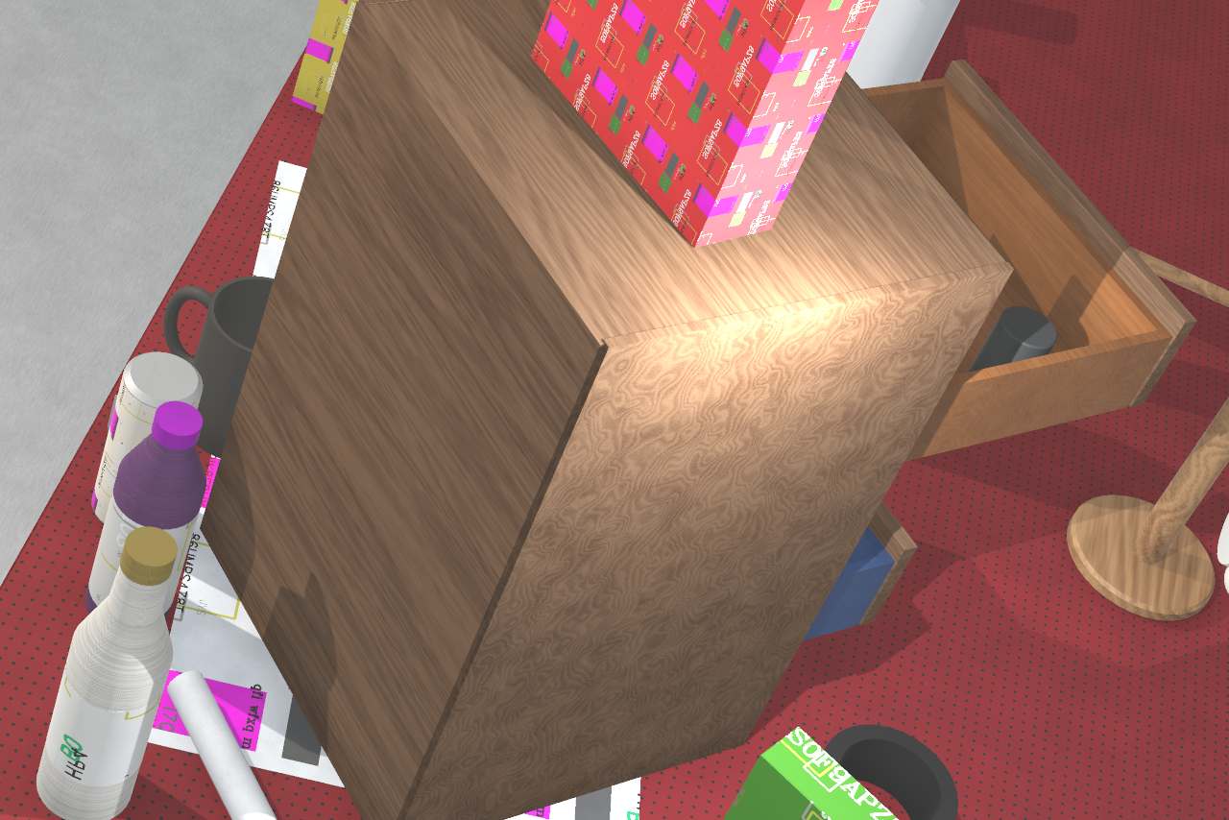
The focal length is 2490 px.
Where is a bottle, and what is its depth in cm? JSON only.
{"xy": [111, 687], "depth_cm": 145.6}
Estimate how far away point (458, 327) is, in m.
1.409
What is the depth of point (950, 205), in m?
1.481
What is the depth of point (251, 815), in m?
1.561
